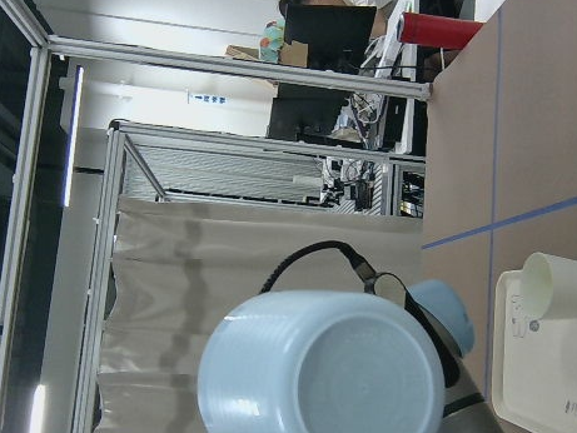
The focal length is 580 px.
The camera is separated from the spot at pixel column 339, row 402 by 0.31 metres.
The vector from the spot at pixel column 15, row 228 to the spot at pixel column 183, row 307 has a length of 0.72 metres.
The range from the camera to the spot at pixel column 527, row 319 is 0.82 metres.
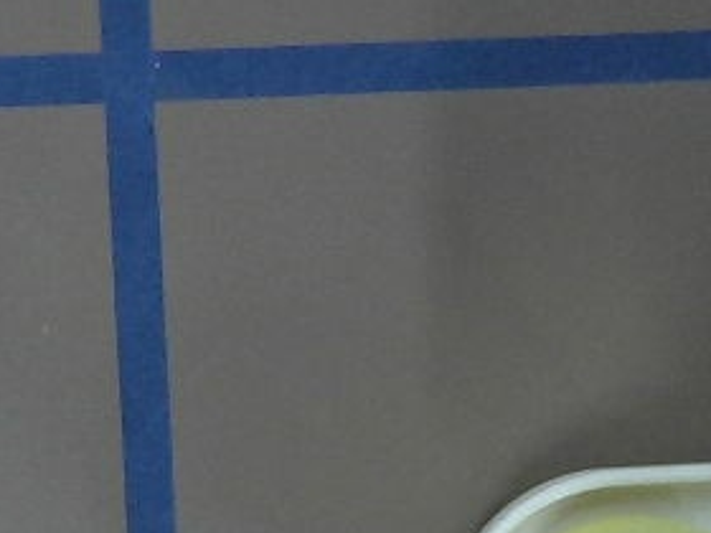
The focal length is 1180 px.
The camera is separated from the spot at pixel column 333, row 493 by 0.24 metres.
The vector from the spot at pixel column 534, row 364 to the spot at pixel column 295, row 465 has a length of 0.05 metres.
The range from the camera to the spot at pixel column 534, row 364 is 0.25 metres.
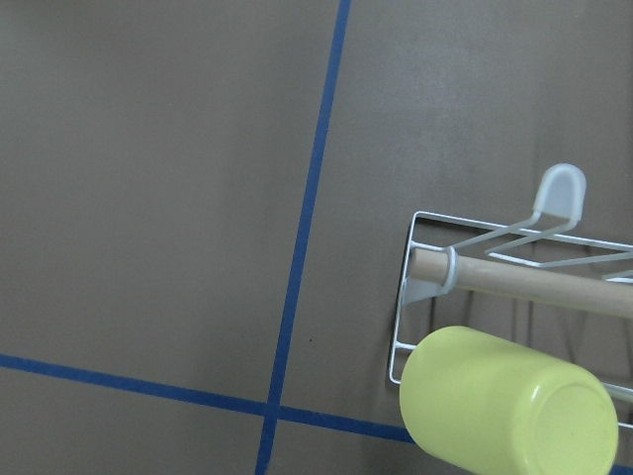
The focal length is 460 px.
The camera is separated from the spot at pixel column 172, row 142 by 0.40 metres.
The vector from the spot at pixel column 33, row 212 to the spot at pixel column 226, row 258 has a length of 0.18 metres.
The range from the camera to the spot at pixel column 223, row 304 is 0.37 metres.
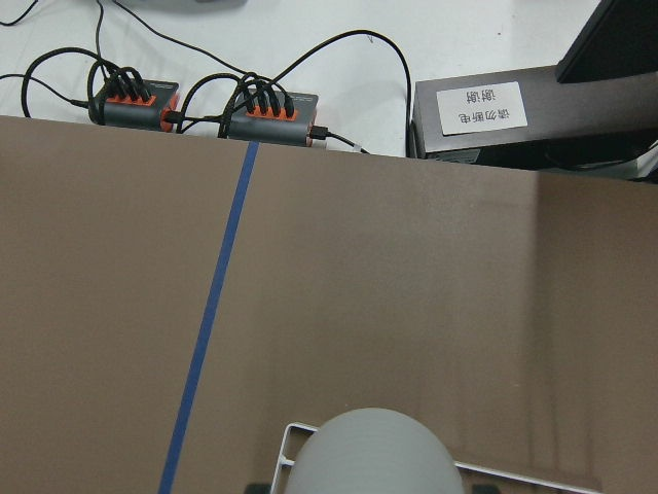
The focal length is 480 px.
The camera is separated from the spot at pixel column 295, row 390 by 0.37 metres.
The vector from the spot at pixel column 43, row 141 to the spot at pixel column 295, row 390 has a length of 0.35 metres.
The range from the camera to the spot at pixel column 306, row 306 is 0.39 metres.
